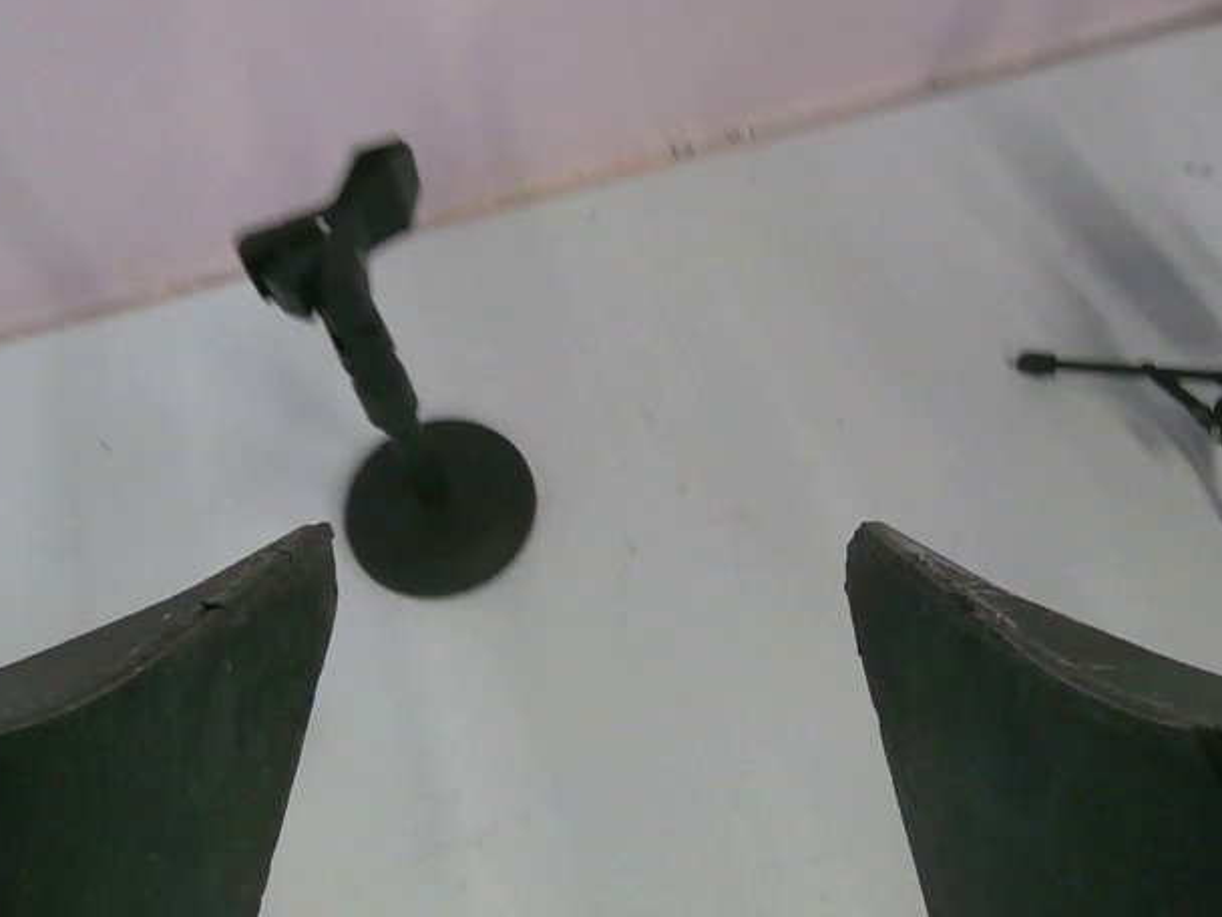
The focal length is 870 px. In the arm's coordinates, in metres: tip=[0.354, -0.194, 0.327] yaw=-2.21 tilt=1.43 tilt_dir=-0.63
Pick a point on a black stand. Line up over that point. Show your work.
Black stand: at (443, 485)
Where the gripper would land: (639, 817)
Gap right in the picture ~ -0.103 m
Gap up in the picture ~ 0.167 m
Picture right, in the arm's axes = (cos(yaw), sin(yaw)) = (cos(-2.21), sin(-2.21)) = (-0.597, -0.803)
Picture up, in the arm's axes = (-sin(yaw), cos(yaw)) = (0.803, -0.597)
Move = gap right * picture right + gap up * picture up = -0.103 * (-0.597, -0.803) + 0.167 * (0.803, -0.597) = (0.196, -0.017) m
Target = tip + move = (0.354, -0.194) + (0.196, -0.017) = (0.550, -0.211) m
Distance to move = sqrt(0.196**2 + (-0.017)**2) = 0.197 m
Lined up already (within 0.02 m)? 0.197 >= 0.02, so no
